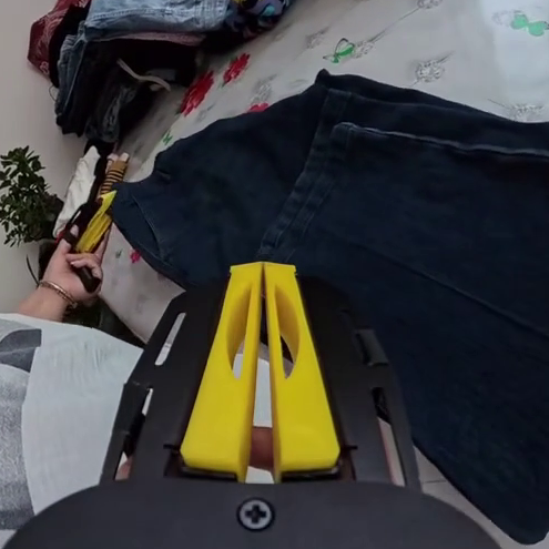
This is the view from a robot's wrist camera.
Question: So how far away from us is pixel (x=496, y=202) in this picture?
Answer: About 21.9 centimeters

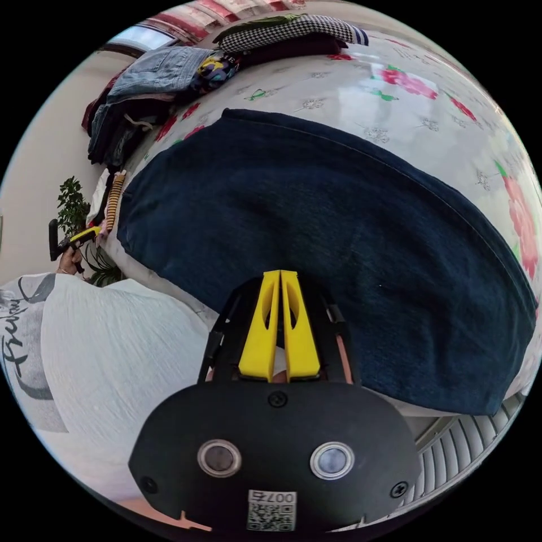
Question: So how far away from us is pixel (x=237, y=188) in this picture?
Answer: About 19.1 centimeters

